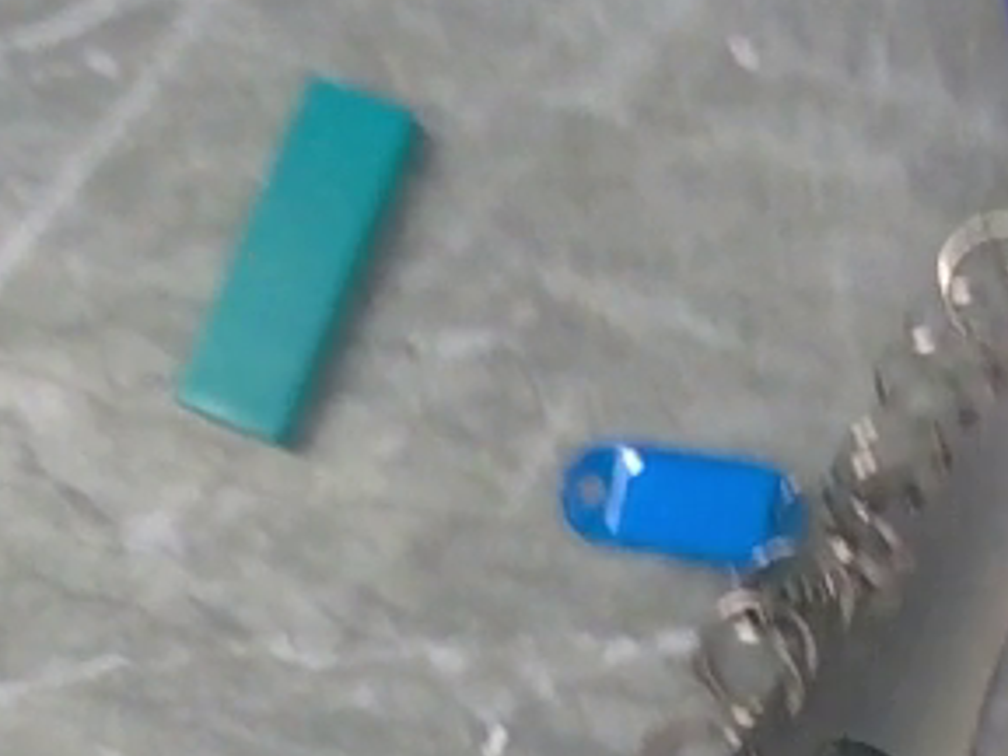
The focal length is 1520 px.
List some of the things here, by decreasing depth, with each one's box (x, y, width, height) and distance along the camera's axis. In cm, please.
teal rectangular block: [178, 77, 242, 367]; 31.9 cm
blue plastic tag: [564, 441, 244, 129]; 30.9 cm

